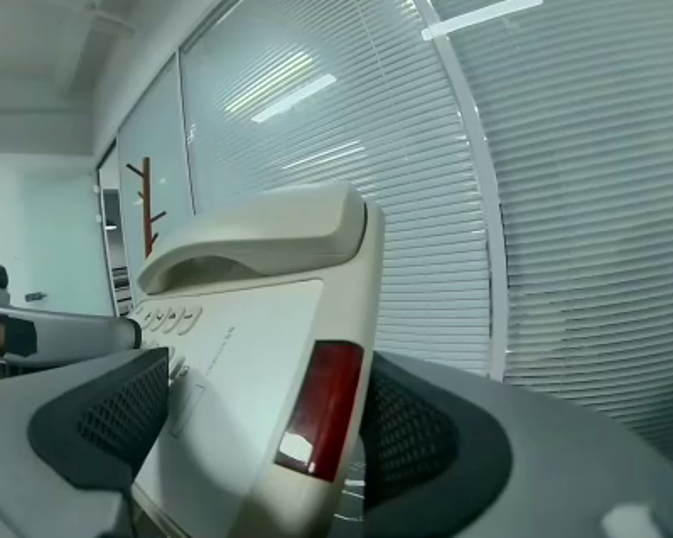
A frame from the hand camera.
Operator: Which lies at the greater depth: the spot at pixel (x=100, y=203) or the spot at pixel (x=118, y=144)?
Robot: It would be the spot at pixel (x=100, y=203).
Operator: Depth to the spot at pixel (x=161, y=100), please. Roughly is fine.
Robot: About 1078 mm from the camera.
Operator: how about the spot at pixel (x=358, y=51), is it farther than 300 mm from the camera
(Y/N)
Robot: Y
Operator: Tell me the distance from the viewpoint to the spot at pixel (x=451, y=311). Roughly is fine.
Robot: Roughly 689 mm.
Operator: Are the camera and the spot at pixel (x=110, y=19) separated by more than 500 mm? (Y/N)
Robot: Y
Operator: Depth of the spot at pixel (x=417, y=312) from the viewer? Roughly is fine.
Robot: Estimated at 732 mm.
